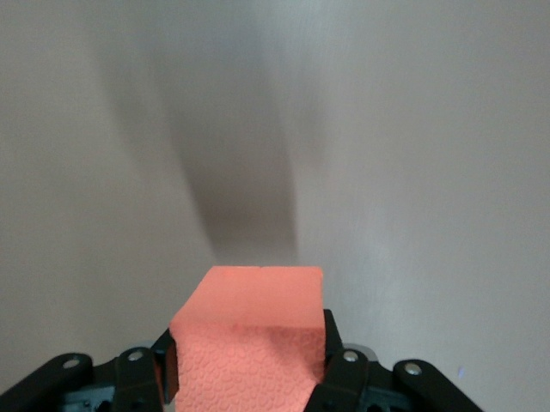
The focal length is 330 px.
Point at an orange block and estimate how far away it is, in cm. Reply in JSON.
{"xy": [249, 330], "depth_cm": 12.0}
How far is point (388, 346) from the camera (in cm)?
26.7
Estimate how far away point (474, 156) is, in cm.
22.5
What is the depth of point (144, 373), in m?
0.102
